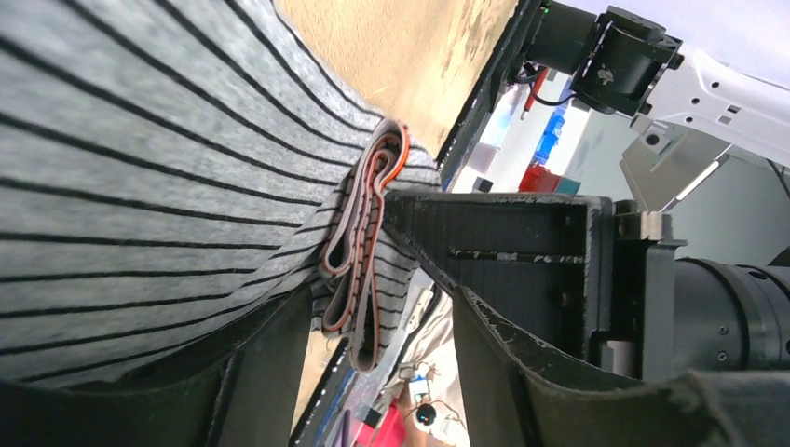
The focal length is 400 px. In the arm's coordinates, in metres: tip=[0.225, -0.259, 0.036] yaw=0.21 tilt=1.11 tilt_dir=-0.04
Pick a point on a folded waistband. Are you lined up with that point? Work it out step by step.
Folded waistband: at (359, 270)
Going straight down, the gripper lands at: (374, 289)
Error right in the picture: about 0.001 m
Error up in the picture: about 0.009 m
Picture right, in the arm's axes = (cos(yaw), sin(yaw)) = (cos(0.21), sin(0.21)) = (0.978, 0.208)
Picture up, in the arm's axes = (-sin(yaw), cos(yaw)) = (-0.208, 0.978)
Move = error right * picture right + error up * picture up = 0.001 * (0.978, 0.208) + 0.009 * (-0.208, 0.978) = (-0.001, 0.009) m
Goal = tip + move = (0.225, -0.259) + (-0.001, 0.009) = (0.224, -0.250) m
Length of the move = sqrt((-0.001)^2 + 0.009^2) = 0.009 m
Lined up (within 0.02 m)? 0.009 < 0.02, so yes
